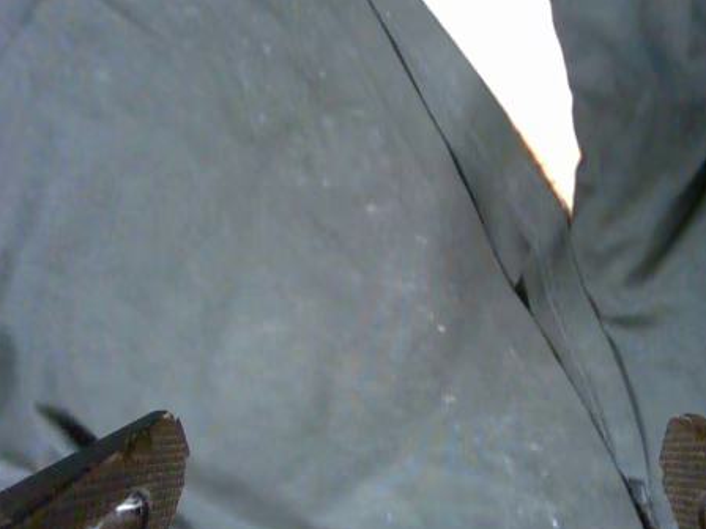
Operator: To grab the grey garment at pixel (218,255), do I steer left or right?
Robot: left
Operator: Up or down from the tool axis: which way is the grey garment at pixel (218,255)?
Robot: down
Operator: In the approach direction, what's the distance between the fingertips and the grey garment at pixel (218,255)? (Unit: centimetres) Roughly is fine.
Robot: 19 cm
